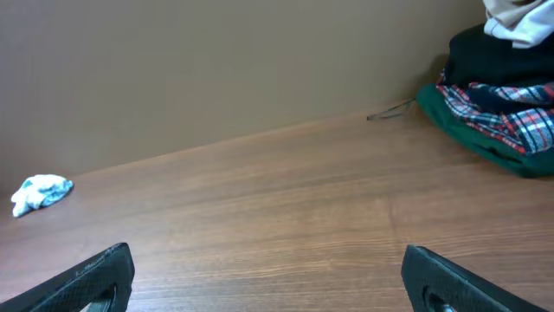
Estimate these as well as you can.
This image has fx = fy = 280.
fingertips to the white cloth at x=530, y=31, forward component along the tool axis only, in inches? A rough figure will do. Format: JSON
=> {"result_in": 10}
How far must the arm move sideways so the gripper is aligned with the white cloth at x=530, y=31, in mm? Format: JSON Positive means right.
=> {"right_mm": 273}
